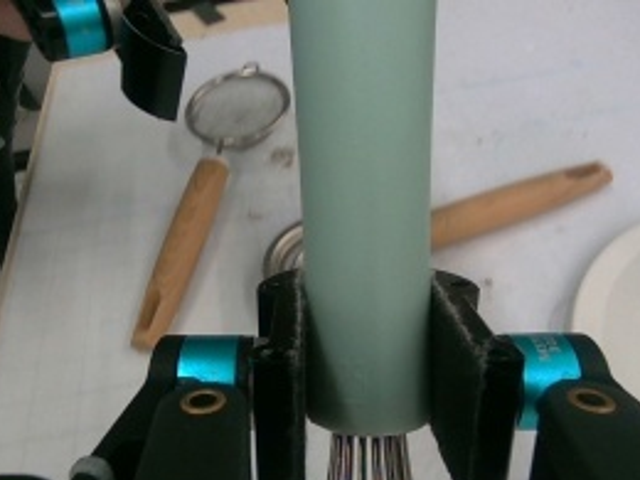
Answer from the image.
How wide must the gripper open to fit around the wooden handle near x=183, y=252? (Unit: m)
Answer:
I'd put it at 0.021 meters.
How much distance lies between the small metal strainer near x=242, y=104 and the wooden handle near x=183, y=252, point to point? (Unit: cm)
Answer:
Straight line: 16.1 centimeters.
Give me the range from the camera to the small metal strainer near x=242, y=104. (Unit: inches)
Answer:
It's about 15.3 inches away.
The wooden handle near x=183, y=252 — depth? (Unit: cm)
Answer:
The depth is 27.9 centimeters.
